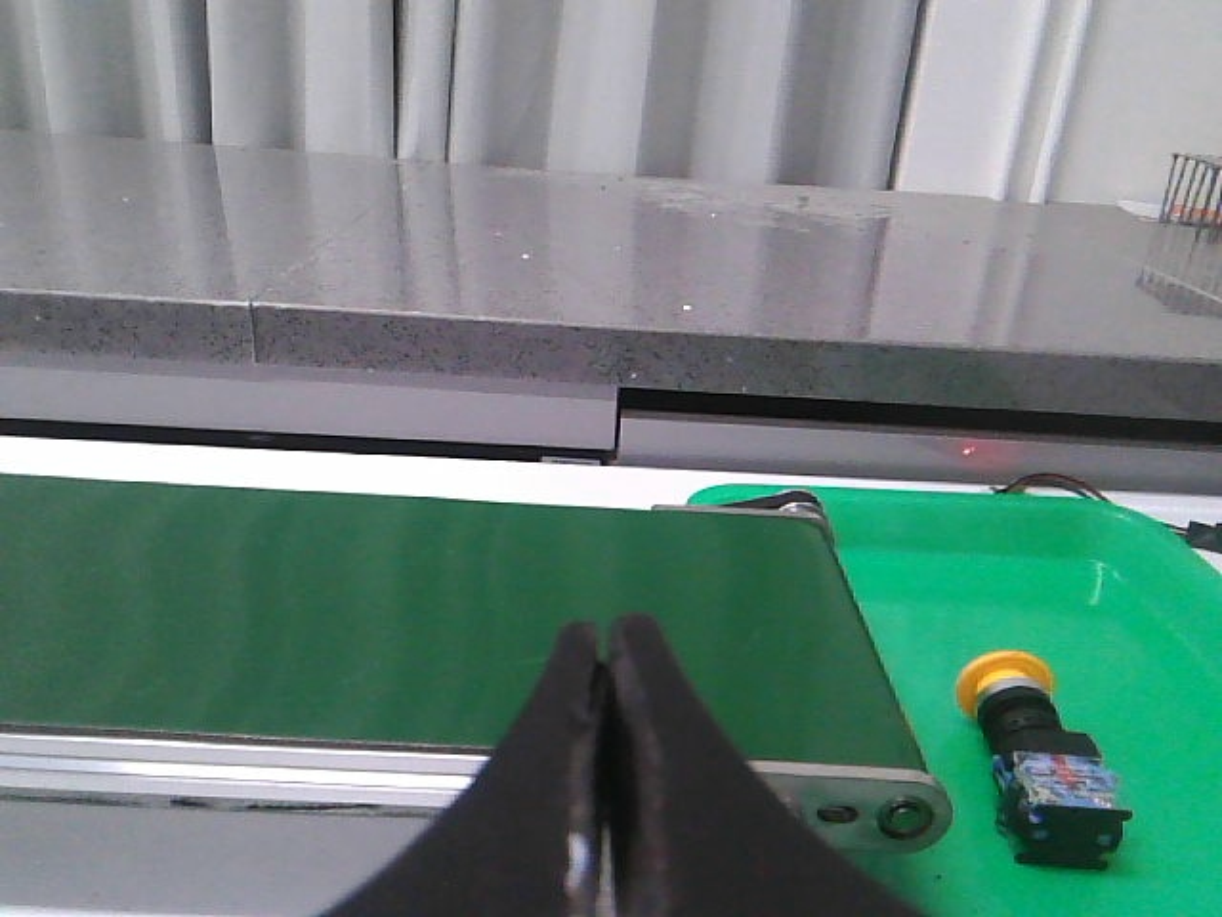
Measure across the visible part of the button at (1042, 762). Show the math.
Actual span ≈ 3.8 cm
Endpoints: (998, 783), (1091, 739)
Span in the image = √((1091 − 998)² + (783 − 739)²) = 103 px
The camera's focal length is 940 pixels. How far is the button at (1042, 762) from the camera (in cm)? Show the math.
Distance from the camera = focal length × actual span ÷ span in the image = 940 × 3.8 ÷ 103 = 34.7 cm
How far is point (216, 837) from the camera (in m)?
0.283
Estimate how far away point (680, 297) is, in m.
0.632
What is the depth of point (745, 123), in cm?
112.1
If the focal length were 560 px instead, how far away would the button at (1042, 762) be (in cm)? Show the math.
Distance from the camera = focal length × actual span ÷ span in the image = 560 × 3.8 ÷ 103 = 20.7 cm
